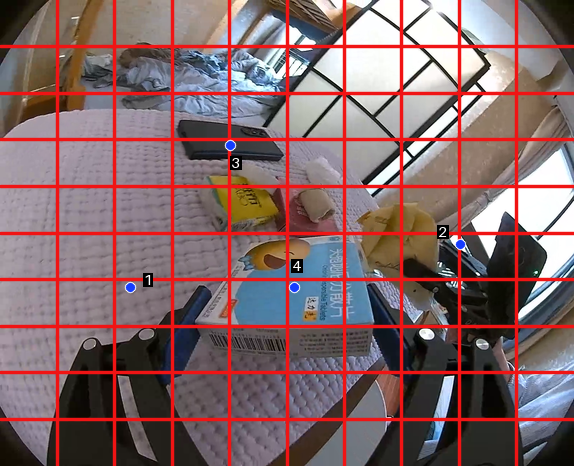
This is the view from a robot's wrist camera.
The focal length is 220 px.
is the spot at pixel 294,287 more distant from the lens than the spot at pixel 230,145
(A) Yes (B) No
(B) No
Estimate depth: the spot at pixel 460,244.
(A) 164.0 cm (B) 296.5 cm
(A) 164.0 cm
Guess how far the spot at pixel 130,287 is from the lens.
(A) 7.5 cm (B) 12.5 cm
(B) 12.5 cm
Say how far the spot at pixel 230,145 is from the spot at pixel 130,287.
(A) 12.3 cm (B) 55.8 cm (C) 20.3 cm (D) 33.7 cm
(C) 20.3 cm
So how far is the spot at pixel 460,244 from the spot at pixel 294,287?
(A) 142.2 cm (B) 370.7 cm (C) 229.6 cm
(C) 229.6 cm
